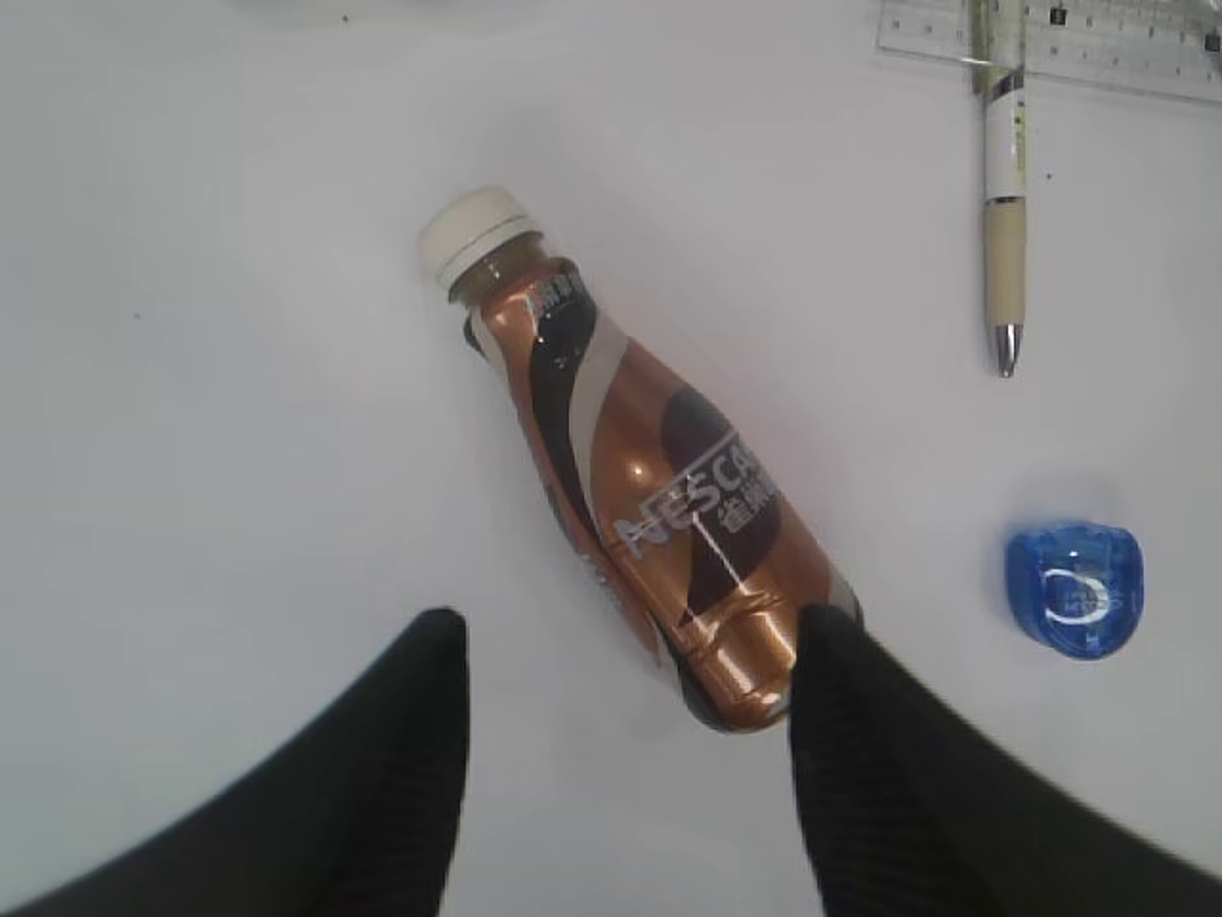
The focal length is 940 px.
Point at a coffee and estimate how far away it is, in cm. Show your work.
Pixel: (638, 495)
Edges: (552, 507), (705, 398)
Span in the image = sqrt((705 - 552)^2 + (507 - 398)^2) = 188 px
Actual span: about 5.1 cm
Depth = focal length * actual span / span in the image = 940 * 5.1 / 188 = 25.5 cm
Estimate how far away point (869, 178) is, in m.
0.297
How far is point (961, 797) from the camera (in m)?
0.077
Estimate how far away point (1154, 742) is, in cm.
30.6
